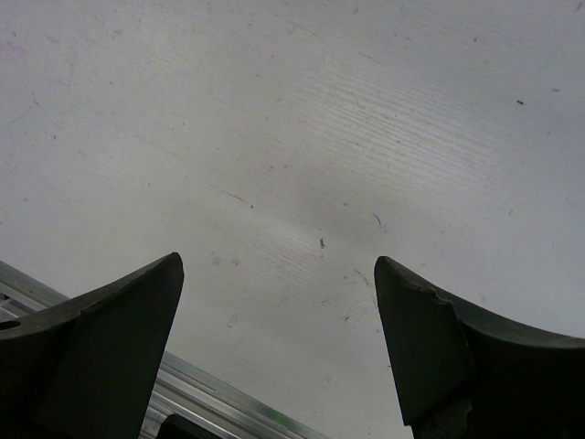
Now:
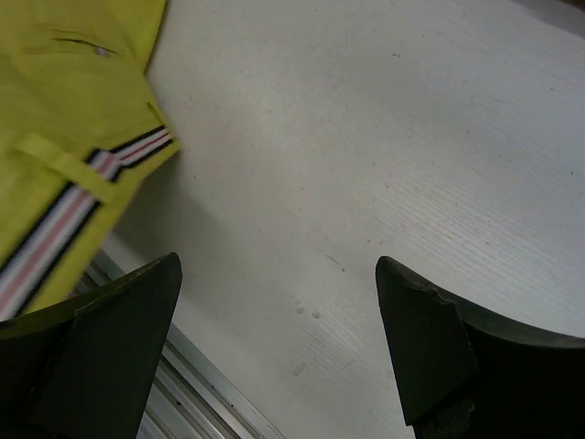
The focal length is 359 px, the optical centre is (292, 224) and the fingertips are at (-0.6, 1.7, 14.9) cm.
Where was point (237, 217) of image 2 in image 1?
[120, 174]
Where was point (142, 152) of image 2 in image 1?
out of view
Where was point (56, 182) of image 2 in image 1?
out of view
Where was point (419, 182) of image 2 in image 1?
[312, 86]
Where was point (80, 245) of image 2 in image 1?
out of view
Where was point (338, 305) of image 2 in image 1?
[255, 245]
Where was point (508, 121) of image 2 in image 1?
out of view
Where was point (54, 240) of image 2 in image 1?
out of view
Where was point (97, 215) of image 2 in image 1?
out of view
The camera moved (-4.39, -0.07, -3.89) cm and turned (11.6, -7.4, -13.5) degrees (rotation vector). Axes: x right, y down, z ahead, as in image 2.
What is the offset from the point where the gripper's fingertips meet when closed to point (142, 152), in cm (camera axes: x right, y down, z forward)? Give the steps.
Same point in image 1: out of view, so can't triangulate
Depth by eye ≈ 31.5 cm
Right of the camera ≈ -13.3 cm
Down from the camera ≈ -6.4 cm
Offset = (right, down, depth) − fingertips = (-13.3, -6.4, 31.5) − (-0.6, 1.7, 14.9) = (-12.7, -8.1, 16.6) cm
Would the fingertips close on that exact spot? no
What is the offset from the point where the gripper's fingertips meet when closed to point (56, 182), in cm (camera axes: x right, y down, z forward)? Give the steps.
Same point in image 1: out of view, so can't triangulate
Depth by eye ≈ 22.5 cm
Right of the camera ≈ -15.0 cm
Down from the camera ≈ -2.7 cm
Offset = (right, down, depth) − fingertips = (-15.0, -2.7, 22.5) − (-0.6, 1.7, 14.9) = (-14.4, -4.4, 7.6) cm
Would the fingertips close on that exact spot? no
